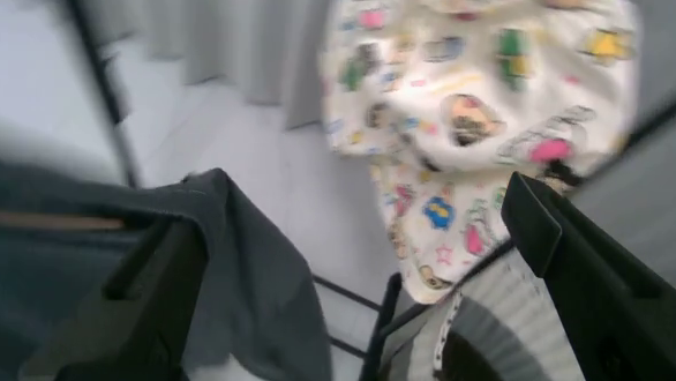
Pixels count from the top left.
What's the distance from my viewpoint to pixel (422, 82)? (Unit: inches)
13.2 in
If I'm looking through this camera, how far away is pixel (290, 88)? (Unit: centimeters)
129.0 cm
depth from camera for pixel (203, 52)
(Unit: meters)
1.334 m
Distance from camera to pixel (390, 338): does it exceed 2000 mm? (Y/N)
N
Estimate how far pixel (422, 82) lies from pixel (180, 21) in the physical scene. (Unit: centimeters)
116.4 cm
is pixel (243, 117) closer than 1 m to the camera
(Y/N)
N
